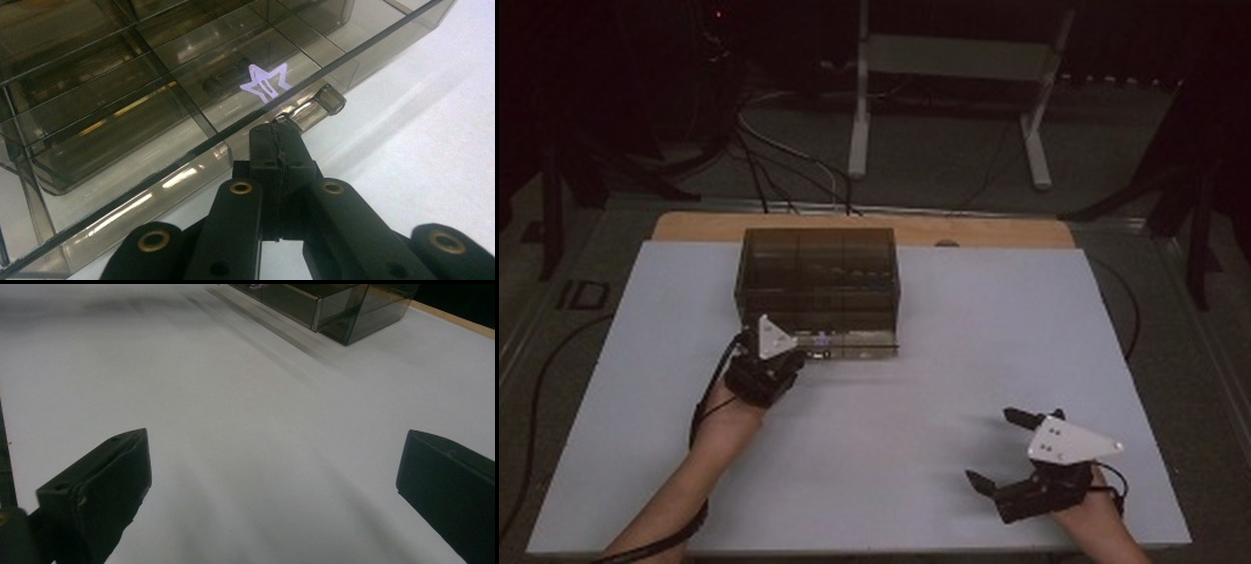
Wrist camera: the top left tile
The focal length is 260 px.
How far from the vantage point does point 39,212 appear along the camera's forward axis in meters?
0.132

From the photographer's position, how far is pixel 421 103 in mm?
168

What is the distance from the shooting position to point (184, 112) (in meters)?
0.174

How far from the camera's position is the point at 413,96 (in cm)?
17.1

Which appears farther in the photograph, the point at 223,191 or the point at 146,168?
the point at 146,168

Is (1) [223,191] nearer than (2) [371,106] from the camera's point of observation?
Yes

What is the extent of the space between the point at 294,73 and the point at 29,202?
0.574 feet

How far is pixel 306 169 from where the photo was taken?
7.7cm

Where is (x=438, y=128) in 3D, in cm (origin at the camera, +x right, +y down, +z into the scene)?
(11.5, -0.7, 15.9)

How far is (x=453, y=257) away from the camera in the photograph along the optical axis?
5.3 cm

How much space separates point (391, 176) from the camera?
0.474ft

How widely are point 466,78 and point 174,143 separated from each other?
198mm

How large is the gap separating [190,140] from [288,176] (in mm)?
99

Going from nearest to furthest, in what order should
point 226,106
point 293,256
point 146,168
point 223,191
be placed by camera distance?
1. point 223,191
2. point 293,256
3. point 146,168
4. point 226,106

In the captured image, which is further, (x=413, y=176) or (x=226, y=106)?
(x=226, y=106)

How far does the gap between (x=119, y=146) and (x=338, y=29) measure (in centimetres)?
18.4

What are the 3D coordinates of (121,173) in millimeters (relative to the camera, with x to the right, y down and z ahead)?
(-73, 20, 154)

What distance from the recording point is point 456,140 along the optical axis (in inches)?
6.05

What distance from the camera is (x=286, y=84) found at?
18.4cm

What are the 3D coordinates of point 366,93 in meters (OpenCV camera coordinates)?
(0.079, -0.031, 0.175)

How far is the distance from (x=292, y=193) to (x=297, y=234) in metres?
0.014

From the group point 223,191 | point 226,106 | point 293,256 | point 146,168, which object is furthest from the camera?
point 226,106

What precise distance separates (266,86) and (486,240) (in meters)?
0.143
